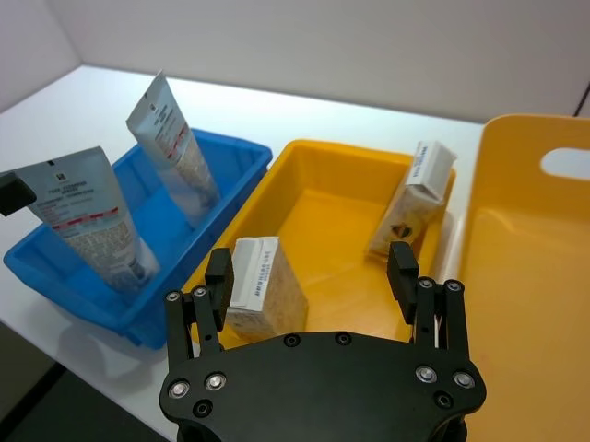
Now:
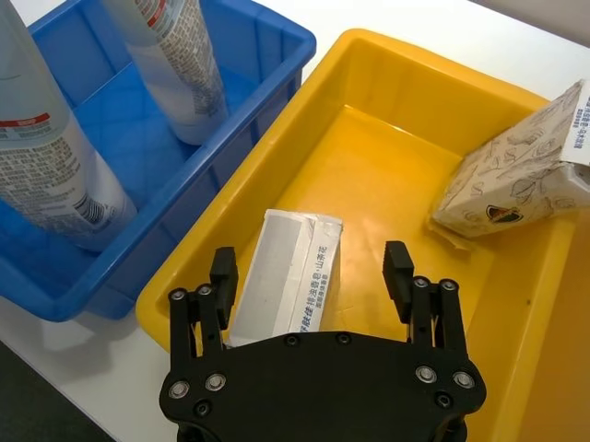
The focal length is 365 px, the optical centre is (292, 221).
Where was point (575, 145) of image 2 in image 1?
[414, 175]
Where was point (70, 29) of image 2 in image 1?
[123, 172]
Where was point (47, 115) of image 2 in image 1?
[117, 208]
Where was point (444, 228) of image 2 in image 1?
[378, 253]
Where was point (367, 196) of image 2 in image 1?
[324, 243]
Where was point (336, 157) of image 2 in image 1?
[301, 222]
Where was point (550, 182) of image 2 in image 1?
[408, 199]
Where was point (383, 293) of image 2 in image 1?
[340, 303]
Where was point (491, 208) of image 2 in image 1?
[393, 227]
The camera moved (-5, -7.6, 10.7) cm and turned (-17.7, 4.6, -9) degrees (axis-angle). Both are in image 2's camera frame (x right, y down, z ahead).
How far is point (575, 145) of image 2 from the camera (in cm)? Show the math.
In image 1: (414, 175)
Lens distortion: small
Without the rotation = (414, 175) rotated by (17.7, -4.6, 9) degrees = (406, 74)
Parallax in x = 406 - 575 = -169 px
Pixels from centre = 406 - 292 = 114 px
Depth = (focal length × move right - pixels from centre × move ahead) / parallax = (365 × (-5) - 114 × 10.7) / (-169) = (-1825 - 1219.8) / (-169) = -3044.8 / (-169) = 18.0 cm
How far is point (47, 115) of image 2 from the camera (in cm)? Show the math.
In image 1: (117, 208)
Lens distortion: small
Without the rotation = (117, 208) rotated by (17.7, -4.6, 9) degrees = (78, 53)
Parallax in y = 53 - 115 = -62 px
Pixels from centre = 53 - 221 = -168 px
Depth = (focal length × move down - pixels from centre × move ahead) / parallax = (365 × (-7.6) - (-168) × 10.7) / (-62) = (-2774 - (-1797.6)) / (-62) = -976.4 / (-62) = 15.7 cm
